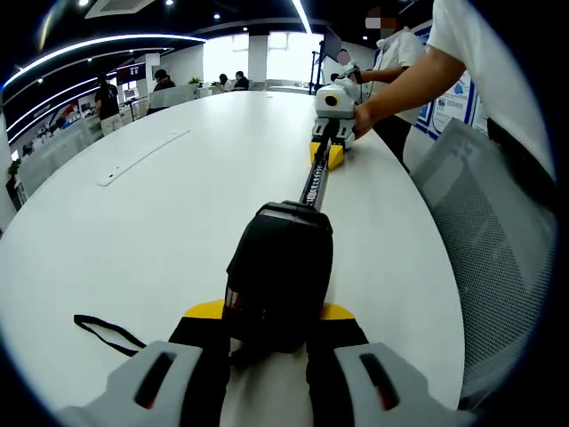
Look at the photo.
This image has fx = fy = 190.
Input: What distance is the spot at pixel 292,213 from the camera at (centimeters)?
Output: 8.3 centimeters.
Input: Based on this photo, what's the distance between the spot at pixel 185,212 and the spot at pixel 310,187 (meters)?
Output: 0.162 meters.
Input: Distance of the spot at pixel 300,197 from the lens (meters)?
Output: 0.235 meters.
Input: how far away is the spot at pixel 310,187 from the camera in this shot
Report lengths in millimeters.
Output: 244 millimeters.
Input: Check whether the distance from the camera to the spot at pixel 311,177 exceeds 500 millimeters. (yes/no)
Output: No.
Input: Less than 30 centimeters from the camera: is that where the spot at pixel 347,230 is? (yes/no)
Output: Yes.
